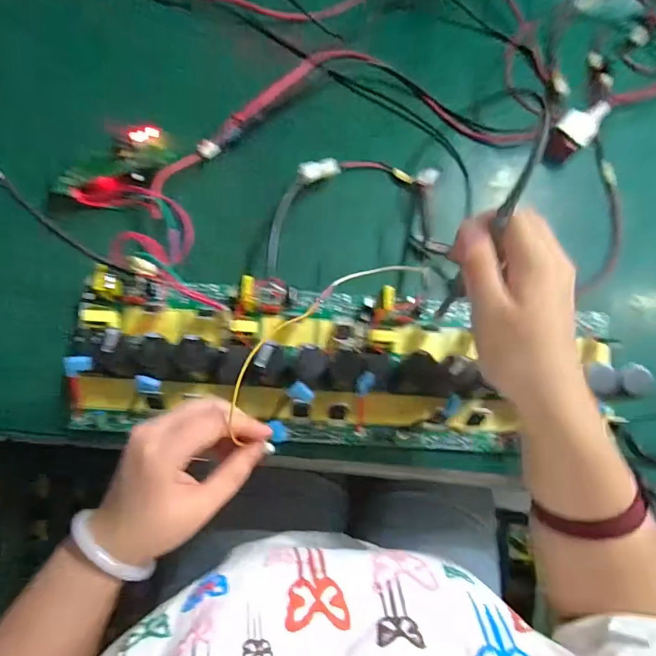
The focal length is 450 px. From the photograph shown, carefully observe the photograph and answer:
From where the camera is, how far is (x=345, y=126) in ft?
1.542

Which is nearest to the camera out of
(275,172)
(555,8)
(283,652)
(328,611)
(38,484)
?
(283,652)

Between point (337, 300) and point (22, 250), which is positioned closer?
point (337, 300)

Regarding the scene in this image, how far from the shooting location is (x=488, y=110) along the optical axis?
478mm

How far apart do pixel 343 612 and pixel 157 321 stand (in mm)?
282

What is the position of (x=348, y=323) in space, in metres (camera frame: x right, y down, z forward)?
(0.018, 0.000, 0.417)

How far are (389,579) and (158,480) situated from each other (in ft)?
0.530

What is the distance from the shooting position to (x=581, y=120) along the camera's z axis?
1.548 feet

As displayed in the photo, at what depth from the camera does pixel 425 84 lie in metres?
0.495

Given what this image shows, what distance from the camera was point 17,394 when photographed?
22.61 inches

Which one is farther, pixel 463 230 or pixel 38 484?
pixel 38 484

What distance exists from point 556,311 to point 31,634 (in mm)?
377

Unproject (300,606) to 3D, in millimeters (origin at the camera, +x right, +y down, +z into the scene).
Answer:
(-17, 173, 254)

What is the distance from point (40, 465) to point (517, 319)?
2.051ft

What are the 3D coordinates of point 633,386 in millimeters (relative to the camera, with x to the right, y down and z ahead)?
(248, 51, 365)

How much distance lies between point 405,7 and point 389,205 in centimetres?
20.8

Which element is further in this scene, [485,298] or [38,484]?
[38,484]

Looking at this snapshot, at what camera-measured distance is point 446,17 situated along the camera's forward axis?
50.1cm

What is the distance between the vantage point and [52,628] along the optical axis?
0.259m

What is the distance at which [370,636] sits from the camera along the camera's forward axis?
0.241m

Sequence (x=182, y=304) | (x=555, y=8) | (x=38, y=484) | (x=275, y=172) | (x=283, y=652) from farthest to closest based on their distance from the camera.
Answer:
(x=38, y=484) > (x=555, y=8) > (x=275, y=172) > (x=182, y=304) > (x=283, y=652)

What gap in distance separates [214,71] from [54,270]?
328mm

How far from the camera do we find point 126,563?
0.887 ft
